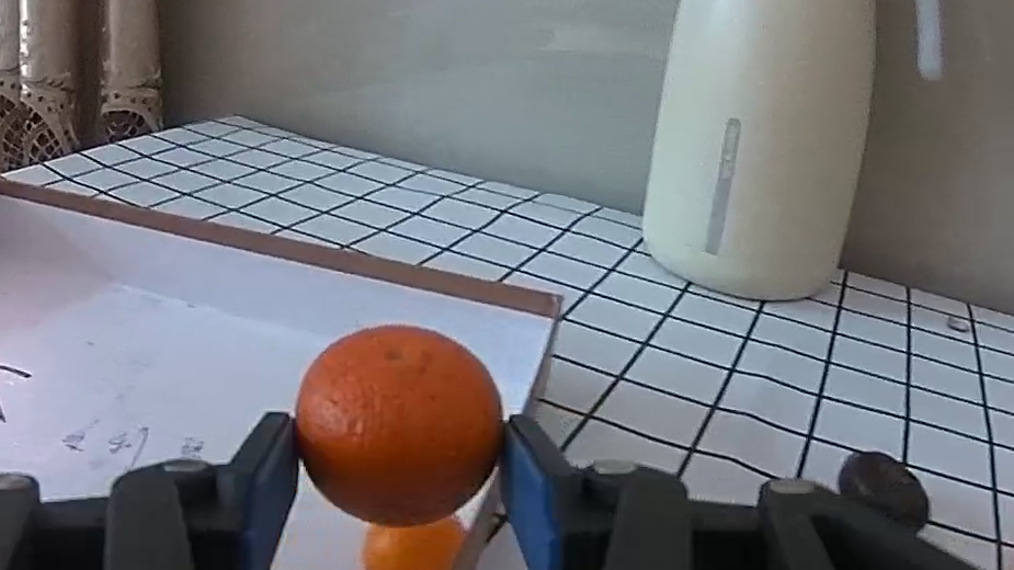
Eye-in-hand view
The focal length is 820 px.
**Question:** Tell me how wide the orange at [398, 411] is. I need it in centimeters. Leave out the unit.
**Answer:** 3.5

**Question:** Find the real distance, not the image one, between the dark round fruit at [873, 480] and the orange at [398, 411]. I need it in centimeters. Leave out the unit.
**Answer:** 22.1

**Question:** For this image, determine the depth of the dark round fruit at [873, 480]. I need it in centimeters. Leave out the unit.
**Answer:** 25.6

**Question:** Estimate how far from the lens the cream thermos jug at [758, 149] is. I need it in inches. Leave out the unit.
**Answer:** 16.6

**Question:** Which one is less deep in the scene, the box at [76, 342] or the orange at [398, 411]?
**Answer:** orange

